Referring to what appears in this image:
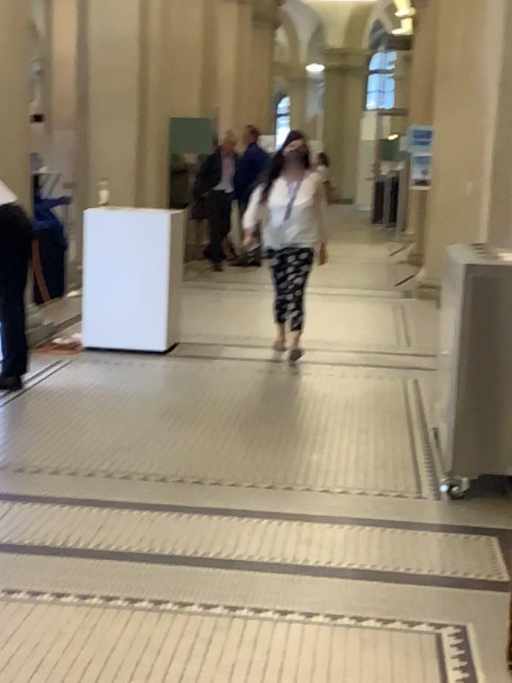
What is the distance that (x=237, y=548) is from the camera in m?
4.43

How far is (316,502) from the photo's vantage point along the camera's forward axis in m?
4.86

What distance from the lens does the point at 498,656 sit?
11.5 feet

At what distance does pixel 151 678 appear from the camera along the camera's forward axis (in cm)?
329

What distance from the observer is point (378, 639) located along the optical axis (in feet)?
12.0
